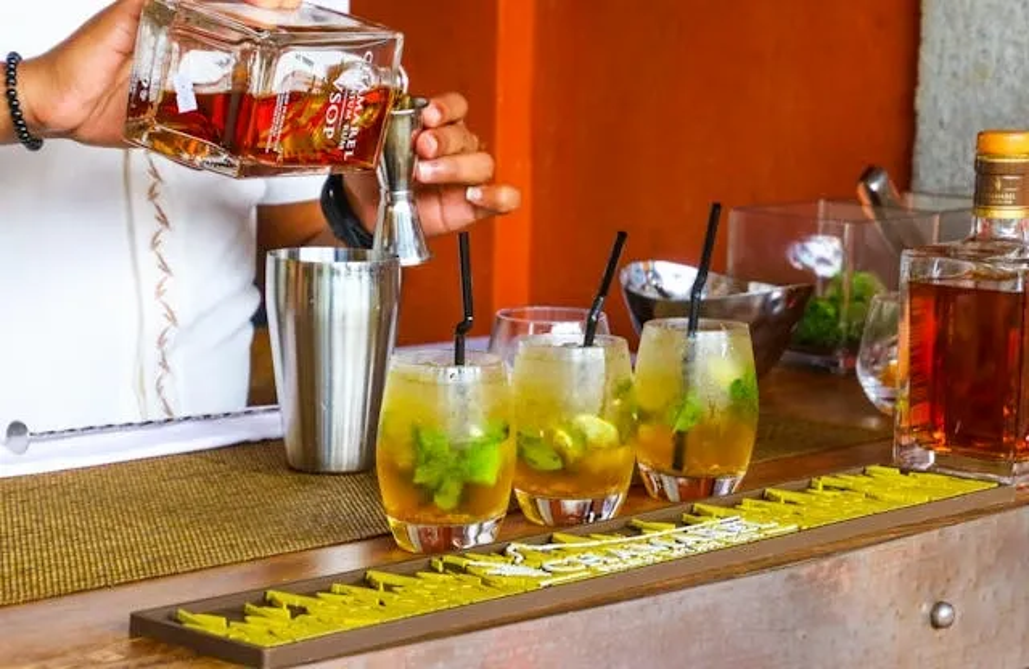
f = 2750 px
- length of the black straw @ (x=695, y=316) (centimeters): 16
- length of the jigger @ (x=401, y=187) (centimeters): 11
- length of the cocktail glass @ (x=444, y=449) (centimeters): 11
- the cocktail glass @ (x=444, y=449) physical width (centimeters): 8
